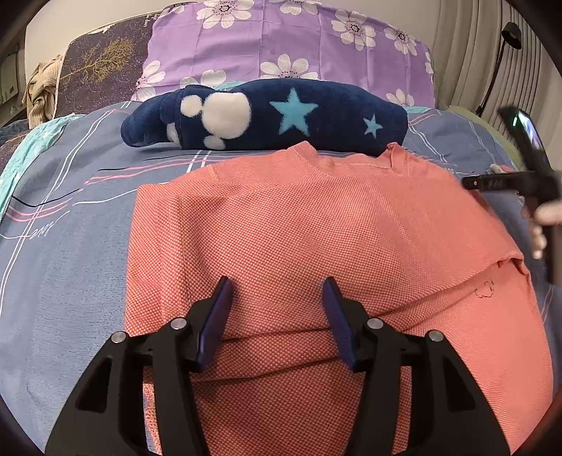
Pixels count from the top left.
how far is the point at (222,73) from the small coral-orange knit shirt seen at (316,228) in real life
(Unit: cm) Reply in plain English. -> Close to 77.6 cm.
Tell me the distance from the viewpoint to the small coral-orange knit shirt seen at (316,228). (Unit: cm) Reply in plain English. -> Estimated at 14.4 cm.
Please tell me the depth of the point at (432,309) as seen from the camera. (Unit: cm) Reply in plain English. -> 10.7 cm.
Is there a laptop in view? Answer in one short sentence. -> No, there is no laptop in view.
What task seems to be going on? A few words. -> Folding or spreading out fabric
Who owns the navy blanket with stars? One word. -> Unknown
